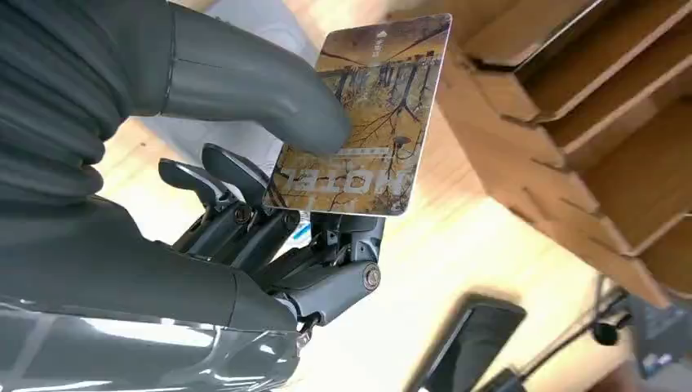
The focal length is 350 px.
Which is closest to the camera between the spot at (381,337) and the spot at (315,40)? spot at (315,40)
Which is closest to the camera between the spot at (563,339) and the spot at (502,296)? spot at (502,296)
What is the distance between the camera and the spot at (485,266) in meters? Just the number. 0.318
